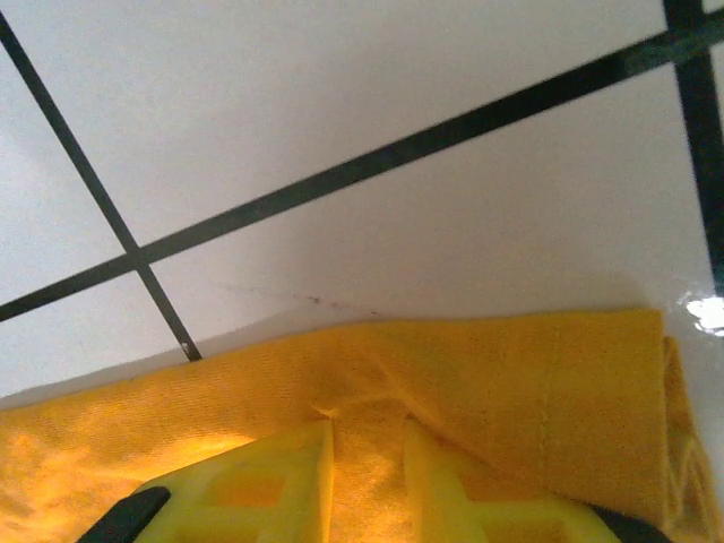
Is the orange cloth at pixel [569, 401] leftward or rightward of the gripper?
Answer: right
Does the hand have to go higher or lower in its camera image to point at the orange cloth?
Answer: up
